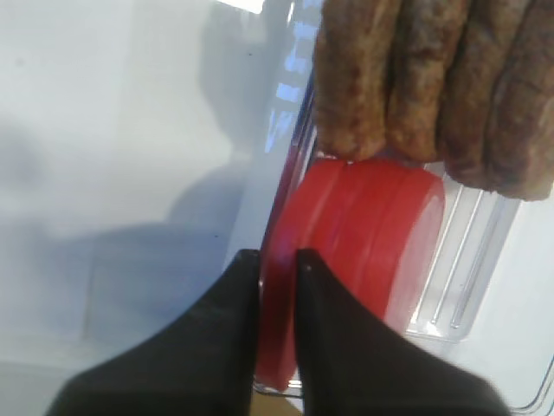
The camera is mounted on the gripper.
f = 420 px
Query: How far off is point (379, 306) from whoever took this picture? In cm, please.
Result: Approx. 12.8 cm.
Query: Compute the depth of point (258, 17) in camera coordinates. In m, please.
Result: Approx. 0.164 m.
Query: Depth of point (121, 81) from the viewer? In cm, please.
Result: Approx. 16.0 cm.
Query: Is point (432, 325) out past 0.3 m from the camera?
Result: Nope.
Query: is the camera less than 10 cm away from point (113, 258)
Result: Nope.
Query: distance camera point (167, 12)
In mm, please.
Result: Approx. 157 mm.
